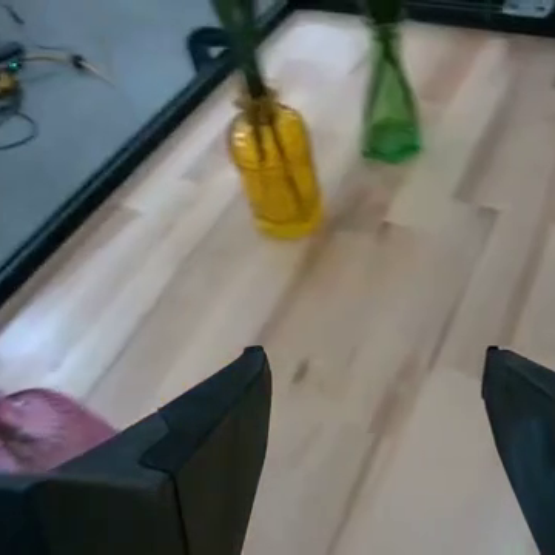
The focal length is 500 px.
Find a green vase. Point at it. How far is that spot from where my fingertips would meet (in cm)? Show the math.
Where the fingertips would meet: pixel (380, 369), depth: about 11.0 cm
Green vase: pixel (389, 113), depth: about 45.0 cm
Ahead = object depth - fingertip depth = 45.0 - 11.0 = 34.0 cm
Right of the fingertips: about 3.9 cm
Down from the fingertips: about -17.1 cm
Distance = sqrt(ahead^2 + right^2 + down^2) = sqrt(34.0^2 + 3.9^2 + (-17.1)^2) = 38.3 cm
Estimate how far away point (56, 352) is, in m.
0.398
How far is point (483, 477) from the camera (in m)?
0.302
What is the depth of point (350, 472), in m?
0.313
